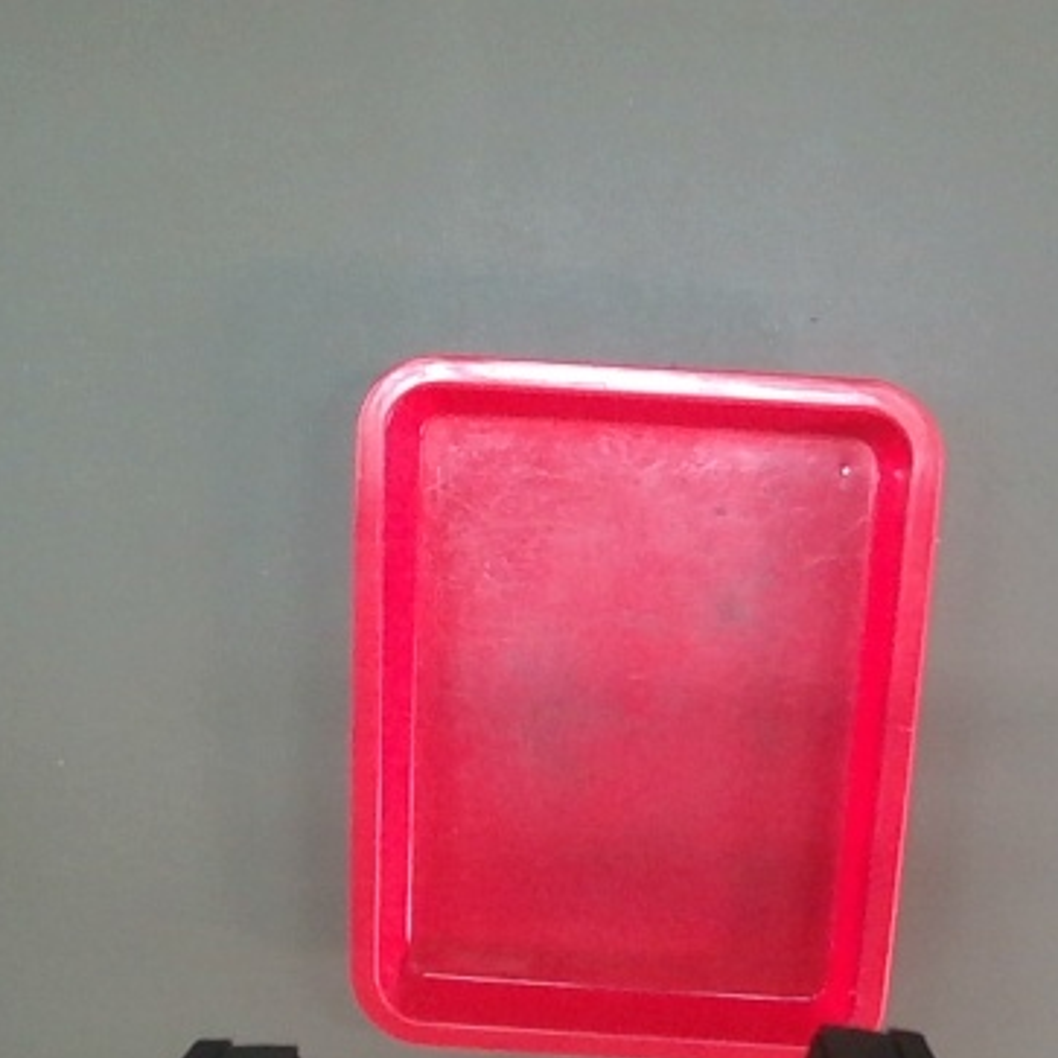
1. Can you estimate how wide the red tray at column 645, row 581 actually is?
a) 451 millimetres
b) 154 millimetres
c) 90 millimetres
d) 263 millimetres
d) 263 millimetres
